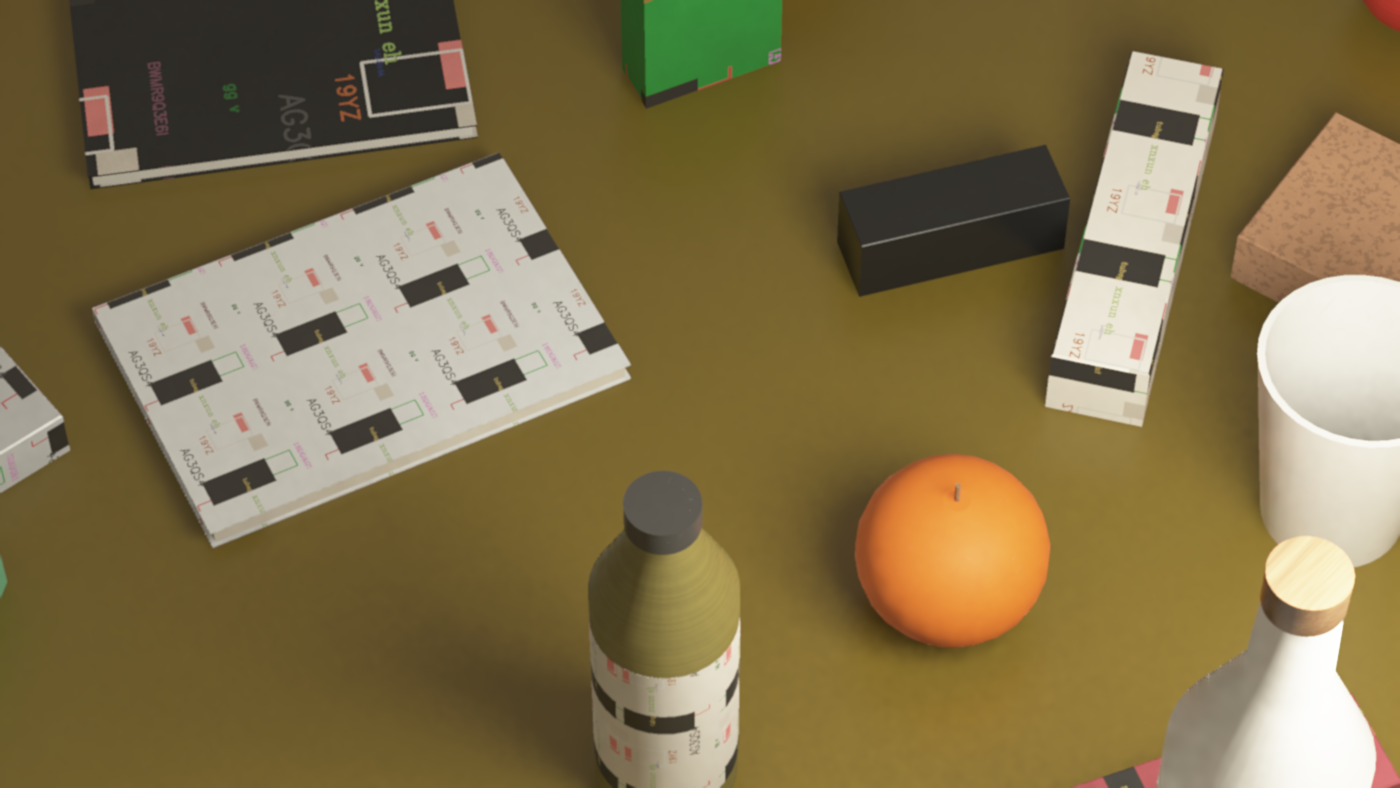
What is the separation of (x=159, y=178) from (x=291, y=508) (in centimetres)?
20.2

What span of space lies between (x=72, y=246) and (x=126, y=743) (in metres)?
0.270

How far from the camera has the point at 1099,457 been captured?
172.5cm

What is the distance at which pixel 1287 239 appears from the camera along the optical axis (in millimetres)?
1757

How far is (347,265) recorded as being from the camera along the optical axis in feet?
5.823

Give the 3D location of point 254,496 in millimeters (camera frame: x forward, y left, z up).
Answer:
(1699, 194, -45)

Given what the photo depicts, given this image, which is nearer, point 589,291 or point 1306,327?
point 1306,327

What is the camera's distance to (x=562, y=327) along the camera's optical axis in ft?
5.754

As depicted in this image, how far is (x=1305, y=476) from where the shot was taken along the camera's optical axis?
5.355 feet

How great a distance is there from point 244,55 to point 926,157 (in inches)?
12.85

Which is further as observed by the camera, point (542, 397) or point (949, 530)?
point (542, 397)

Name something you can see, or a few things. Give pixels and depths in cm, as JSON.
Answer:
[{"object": "cup", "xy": [1342, 393], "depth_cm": 169.5}, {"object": "bottle", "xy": [664, 645], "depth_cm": 150.6}]

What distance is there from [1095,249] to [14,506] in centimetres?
49.1

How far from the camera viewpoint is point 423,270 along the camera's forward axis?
1773mm

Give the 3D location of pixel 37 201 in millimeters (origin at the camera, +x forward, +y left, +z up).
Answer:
(1812, 307, 89)

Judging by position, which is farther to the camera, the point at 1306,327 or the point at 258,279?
the point at 258,279

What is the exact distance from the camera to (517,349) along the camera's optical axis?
1.747m

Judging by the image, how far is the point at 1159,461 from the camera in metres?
1.724
